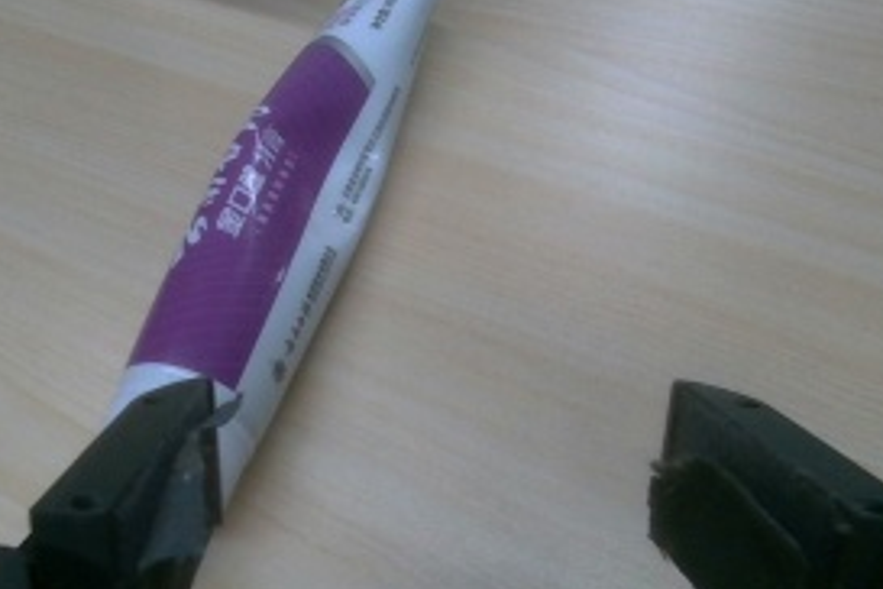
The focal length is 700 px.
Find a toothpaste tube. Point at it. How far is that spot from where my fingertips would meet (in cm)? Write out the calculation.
Where the fingertips would meet: at (429, 429), depth ≈ 11.2 cm
Toothpaste tube: at (283, 215), depth ≈ 15.7 cm
Ahead = object depth − fingertip depth = 15.7 − 11.2 = 4.5 cm
Right of the fingertips ≈ -2.9 cm
Down from the fingertips ≈ -4.5 cm
Total distance = √(ahead² + right² + down²) = √(4.5² + (-2.9)² + (-4.5)²) = 7.0 cm
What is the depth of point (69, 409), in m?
0.16
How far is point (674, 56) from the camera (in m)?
0.22
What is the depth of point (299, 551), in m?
0.14
